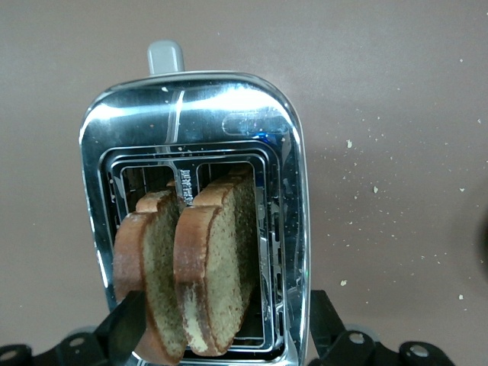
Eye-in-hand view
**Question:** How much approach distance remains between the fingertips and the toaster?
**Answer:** About 0.025 metres.

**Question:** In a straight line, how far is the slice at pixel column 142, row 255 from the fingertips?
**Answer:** About 0.053 metres.

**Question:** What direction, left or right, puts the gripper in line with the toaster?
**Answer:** Left.

